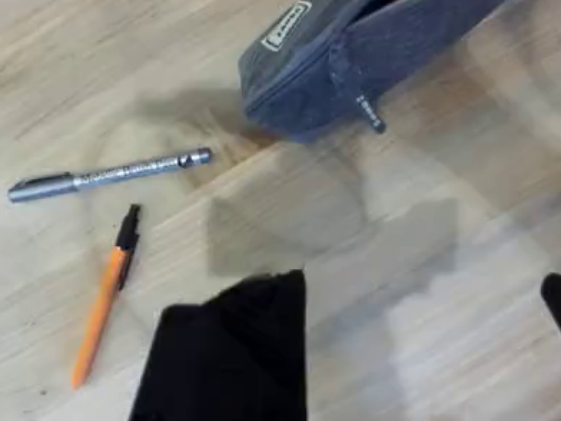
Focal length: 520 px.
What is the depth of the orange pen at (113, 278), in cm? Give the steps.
True size: about 14.6 cm
Edges: (74, 389), (140, 207)
Size in the image = sqrt((140 - 74)^2 + (389 - 207)^2) = 194 px
Distance from the camera = focal length * true size / size in the image = 520 * 14.6 / 194 = 39.1 cm
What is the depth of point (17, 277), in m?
0.381
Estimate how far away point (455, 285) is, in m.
0.422
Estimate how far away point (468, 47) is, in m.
0.393
